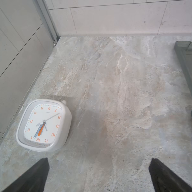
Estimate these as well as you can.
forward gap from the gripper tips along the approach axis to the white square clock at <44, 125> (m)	0.11
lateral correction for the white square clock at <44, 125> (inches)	4 left
